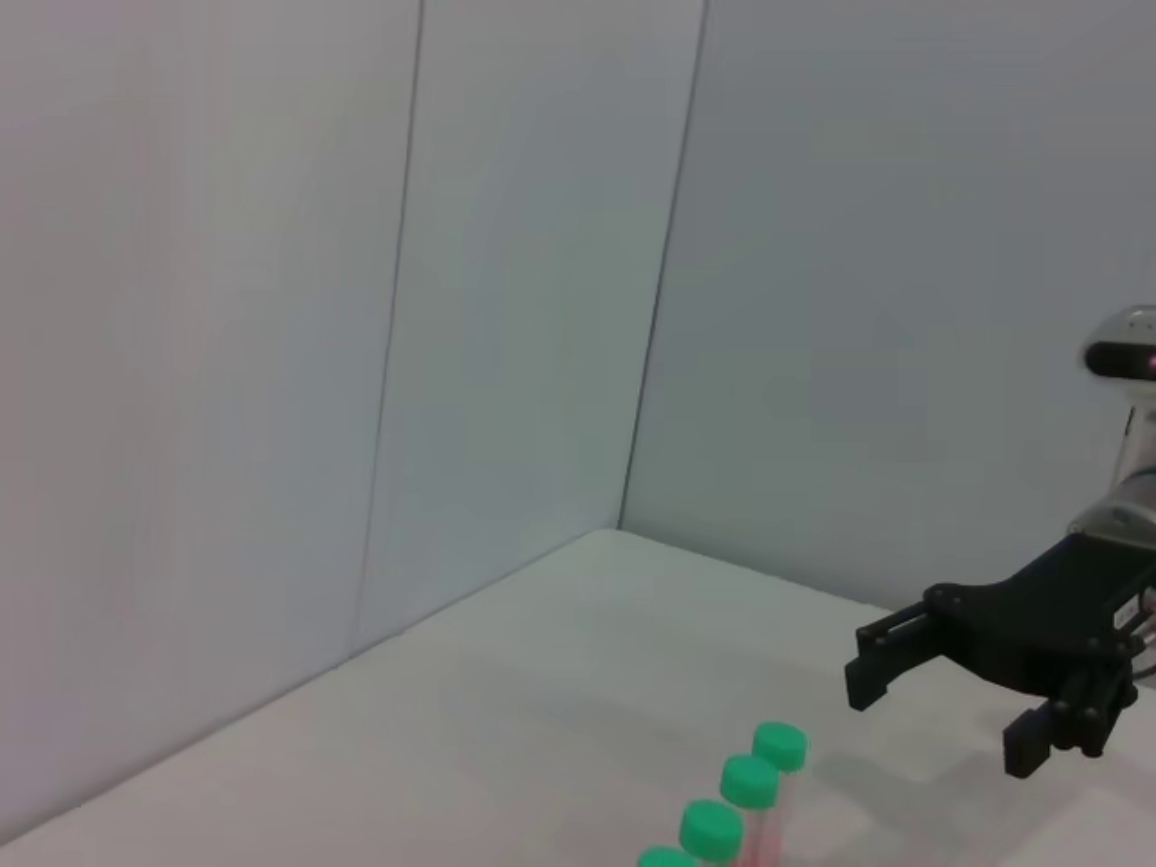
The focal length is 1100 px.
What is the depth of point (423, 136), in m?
0.621
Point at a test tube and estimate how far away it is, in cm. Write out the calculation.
Location: (712, 826)
Opposite edges: (680, 833), (741, 833)
Apparent size = 741 − 680 = 61 px
Physical size ≈ 2.0 cm
Depth = focal length × physical size ÷ apparent size = 1100 × 2.0 ÷ 61 = 36.1 cm
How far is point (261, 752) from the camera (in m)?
0.570
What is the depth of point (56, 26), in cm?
40.3
